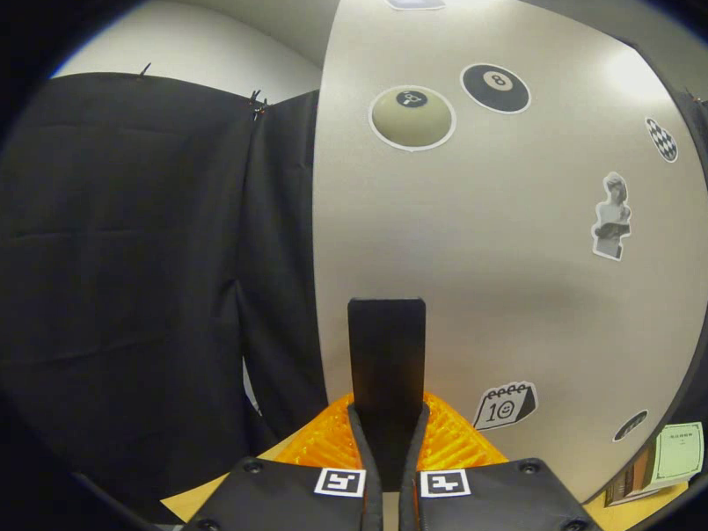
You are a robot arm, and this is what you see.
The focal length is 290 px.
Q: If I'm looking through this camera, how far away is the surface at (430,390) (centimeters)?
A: Maybe 14 centimeters.
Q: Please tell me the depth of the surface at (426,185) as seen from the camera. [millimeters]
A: Its depth is about 130 millimeters.
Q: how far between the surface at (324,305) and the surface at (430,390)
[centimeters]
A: Around 8 centimeters.
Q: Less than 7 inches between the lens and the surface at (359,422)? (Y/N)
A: Y
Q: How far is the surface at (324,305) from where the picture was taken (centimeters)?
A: About 14 centimeters from the camera.
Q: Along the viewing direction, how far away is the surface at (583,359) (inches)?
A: About 4 inches.
